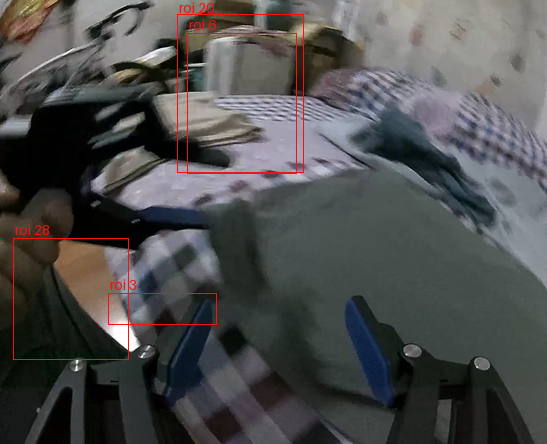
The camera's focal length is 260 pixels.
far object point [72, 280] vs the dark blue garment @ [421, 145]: point [72, 280]
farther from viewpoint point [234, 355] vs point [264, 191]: point [264, 191]
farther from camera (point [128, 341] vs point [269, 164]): point [128, 341]
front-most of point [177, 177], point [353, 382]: point [353, 382]
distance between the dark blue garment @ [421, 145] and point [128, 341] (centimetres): 84
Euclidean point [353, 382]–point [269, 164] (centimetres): 29
